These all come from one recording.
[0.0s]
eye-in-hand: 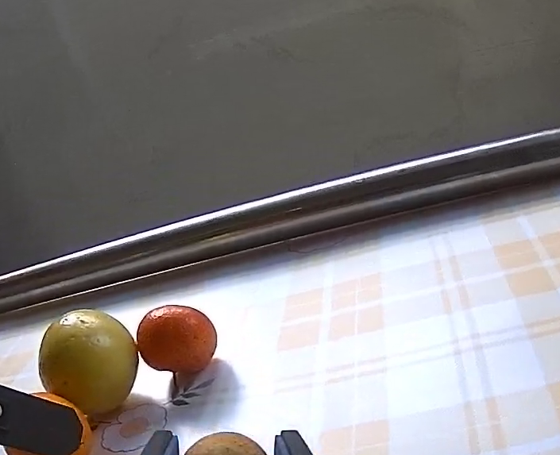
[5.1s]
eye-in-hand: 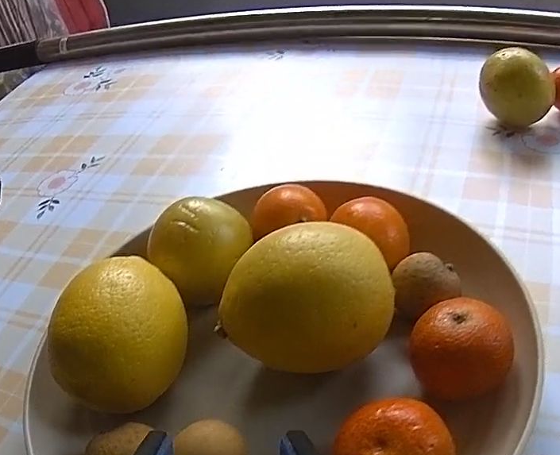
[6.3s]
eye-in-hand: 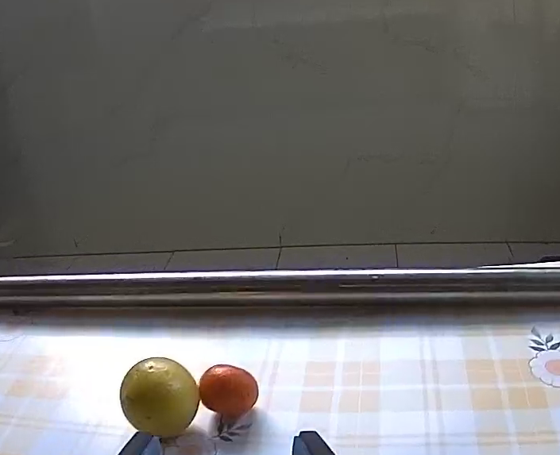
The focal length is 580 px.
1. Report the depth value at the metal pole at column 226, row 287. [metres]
around 0.45m
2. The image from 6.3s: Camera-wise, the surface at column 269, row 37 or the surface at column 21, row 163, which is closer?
the surface at column 269, row 37
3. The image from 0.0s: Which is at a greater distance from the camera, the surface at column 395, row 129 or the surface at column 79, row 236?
the surface at column 79, row 236
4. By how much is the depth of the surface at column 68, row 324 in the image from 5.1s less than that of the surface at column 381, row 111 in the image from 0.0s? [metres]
1.11m
